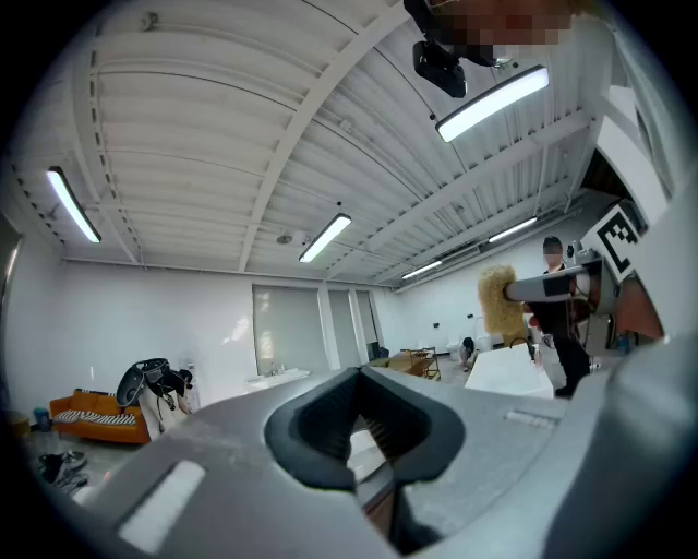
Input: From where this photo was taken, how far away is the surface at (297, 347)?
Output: 3.01 metres
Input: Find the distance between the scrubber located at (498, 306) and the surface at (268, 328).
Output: 3.25 metres
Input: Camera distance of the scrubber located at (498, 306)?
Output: 0.18 metres
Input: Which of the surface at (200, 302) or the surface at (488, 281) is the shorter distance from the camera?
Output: The surface at (488, 281)
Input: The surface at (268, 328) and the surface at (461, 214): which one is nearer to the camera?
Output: The surface at (461, 214)
